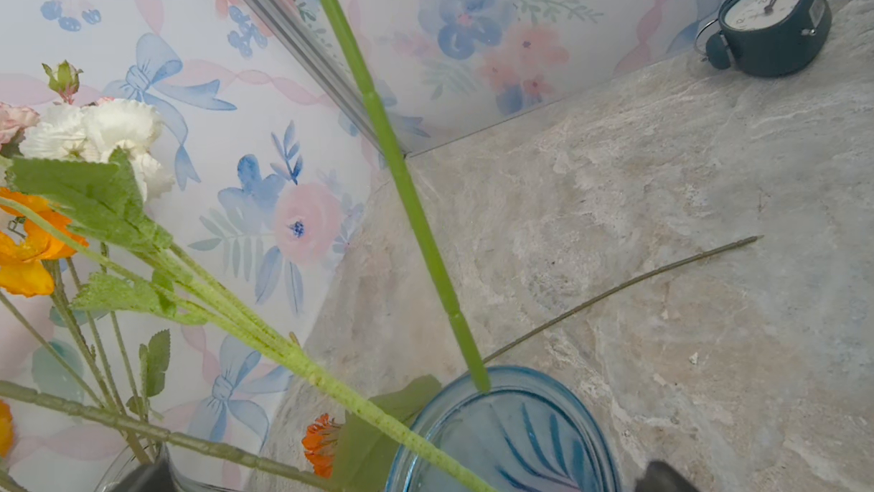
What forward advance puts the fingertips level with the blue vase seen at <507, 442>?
approximately 8.6 cm
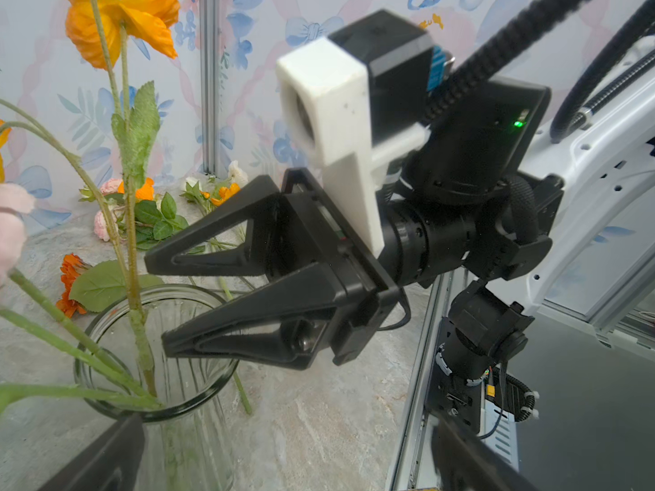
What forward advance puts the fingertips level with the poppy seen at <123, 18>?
approximately 18.0 cm
